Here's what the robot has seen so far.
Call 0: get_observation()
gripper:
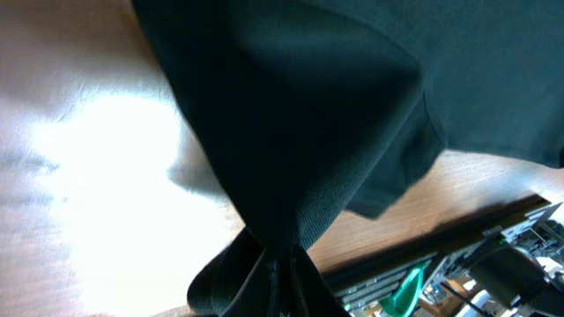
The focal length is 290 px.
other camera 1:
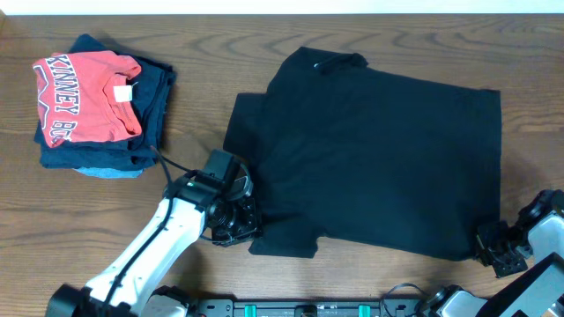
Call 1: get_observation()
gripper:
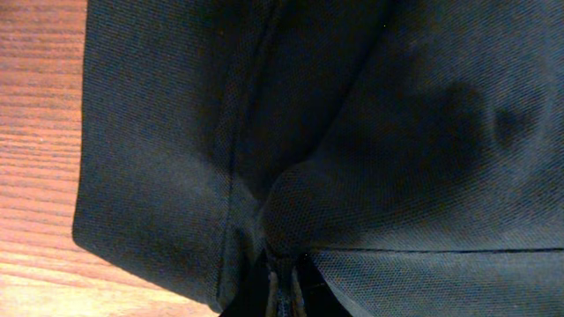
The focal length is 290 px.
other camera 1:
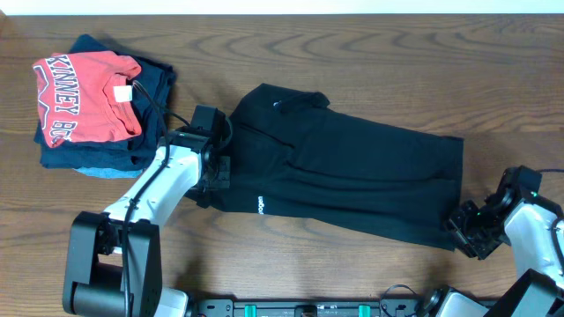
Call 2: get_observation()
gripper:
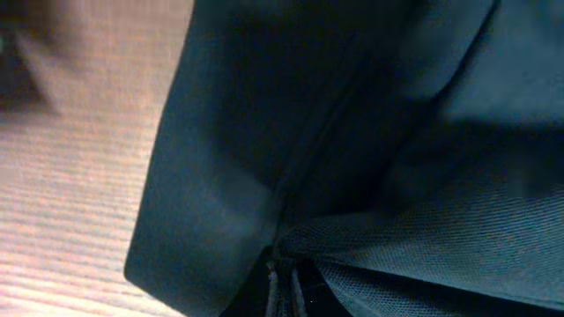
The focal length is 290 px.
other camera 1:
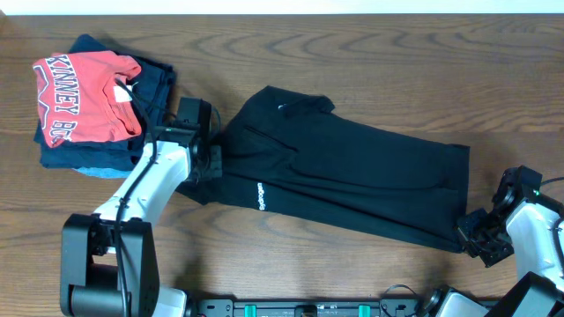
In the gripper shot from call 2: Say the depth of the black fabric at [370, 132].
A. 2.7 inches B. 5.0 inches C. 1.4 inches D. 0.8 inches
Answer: B.
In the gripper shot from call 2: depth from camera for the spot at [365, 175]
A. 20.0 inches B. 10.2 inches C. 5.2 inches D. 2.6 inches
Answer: C.
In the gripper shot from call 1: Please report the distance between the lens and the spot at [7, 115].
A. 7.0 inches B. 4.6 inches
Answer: B.
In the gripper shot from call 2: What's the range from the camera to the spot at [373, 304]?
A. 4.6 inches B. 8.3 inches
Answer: A.
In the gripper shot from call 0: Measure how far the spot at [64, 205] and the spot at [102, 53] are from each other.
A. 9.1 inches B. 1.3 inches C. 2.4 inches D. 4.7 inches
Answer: C.
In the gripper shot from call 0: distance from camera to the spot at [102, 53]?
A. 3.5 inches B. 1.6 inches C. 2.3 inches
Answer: A.
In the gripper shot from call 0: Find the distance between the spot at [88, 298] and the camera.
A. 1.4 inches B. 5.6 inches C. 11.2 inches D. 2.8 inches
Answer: B.
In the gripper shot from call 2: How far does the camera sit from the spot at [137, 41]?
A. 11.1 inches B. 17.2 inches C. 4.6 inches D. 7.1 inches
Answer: C.
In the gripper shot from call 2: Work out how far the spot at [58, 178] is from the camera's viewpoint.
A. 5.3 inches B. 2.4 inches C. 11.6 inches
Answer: A.
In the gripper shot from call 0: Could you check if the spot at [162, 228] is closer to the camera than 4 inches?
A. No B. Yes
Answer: A.
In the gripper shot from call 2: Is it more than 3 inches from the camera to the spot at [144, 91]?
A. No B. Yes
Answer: B.
